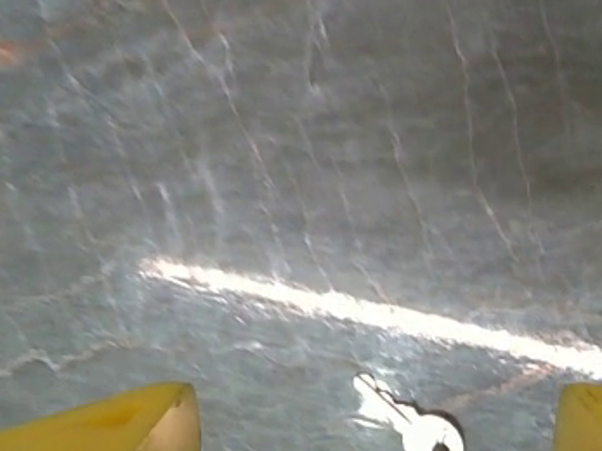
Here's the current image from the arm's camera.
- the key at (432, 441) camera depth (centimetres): 16.7
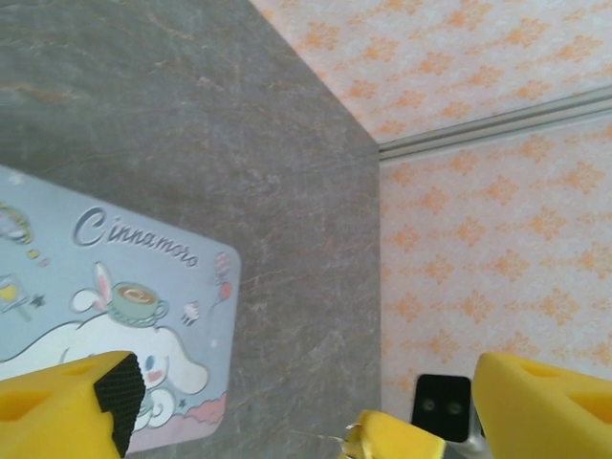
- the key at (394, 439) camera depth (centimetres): 16.7
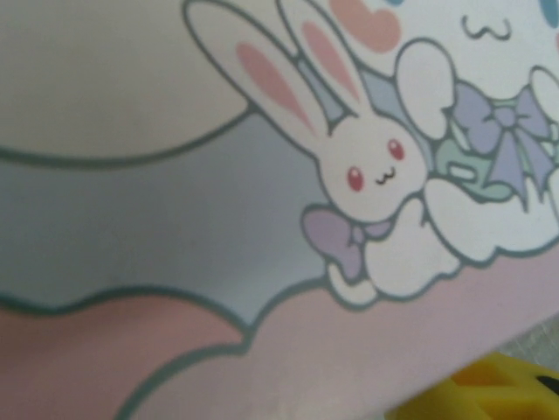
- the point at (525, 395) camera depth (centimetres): 5.8
